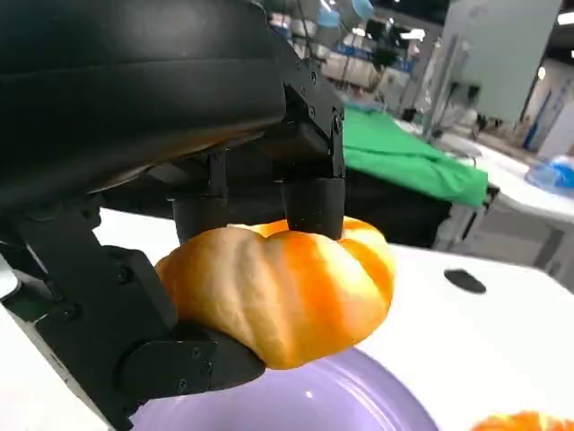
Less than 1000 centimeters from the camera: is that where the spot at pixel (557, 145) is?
yes
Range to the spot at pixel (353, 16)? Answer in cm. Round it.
108
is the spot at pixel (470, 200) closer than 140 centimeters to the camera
yes
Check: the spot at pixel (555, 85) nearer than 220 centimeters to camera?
no
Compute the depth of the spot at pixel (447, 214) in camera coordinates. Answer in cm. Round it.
73
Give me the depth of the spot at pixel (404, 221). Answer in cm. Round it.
72
